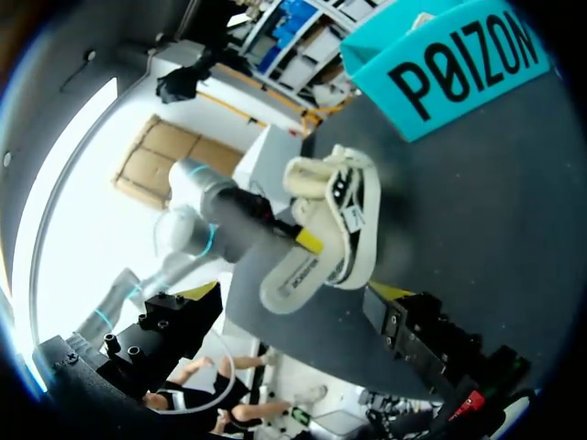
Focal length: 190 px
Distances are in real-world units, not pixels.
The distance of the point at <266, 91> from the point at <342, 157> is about 2.01 meters.
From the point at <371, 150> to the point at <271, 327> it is 0.45 meters.
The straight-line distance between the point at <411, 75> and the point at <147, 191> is 1.72 meters.
